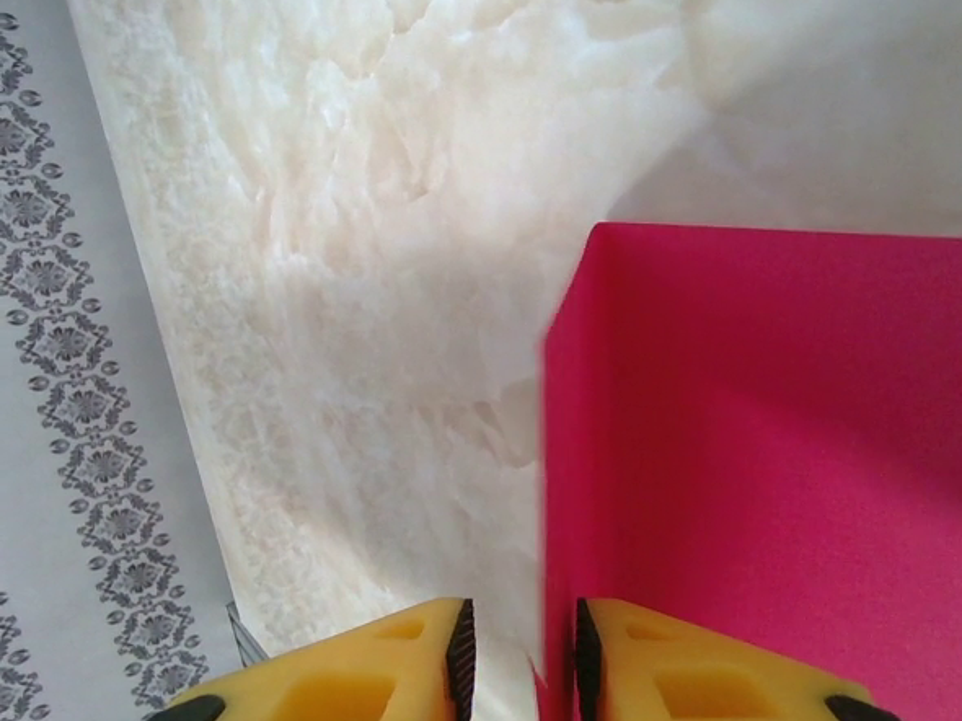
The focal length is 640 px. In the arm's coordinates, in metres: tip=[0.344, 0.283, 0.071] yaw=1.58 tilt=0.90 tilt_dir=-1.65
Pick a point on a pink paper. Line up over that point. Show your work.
Pink paper: pixel (794, 420)
Spot straight below the gripper: (739, 501)
Gap right in the image ~ 0.007 m
Gap up in the image ~ 0.020 m
Image right, in the arm's axes = (cos(yaw), sin(yaw)) = (cos(1.58), sin(1.58)) = (-0.009, 1.000)
Image up, in the arm's axes = (-sin(yaw), cos(yaw)) = (-1.000, -0.009)
Move = gap right * image right + gap up * image up = 0.007 * (-0.009, 1.000) + 0.020 * (-1.000, -0.009) = (-0.020, 0.007) m
Target = tip + move = (0.344, 0.283) + (-0.020, 0.007) = (0.324, 0.290) m
Length of the move = sqrt((-0.020)**2 + 0.007**2) = 0.021 m
Lined up before the move (within 0.02 m)? 0.021 >= 0.02, so no
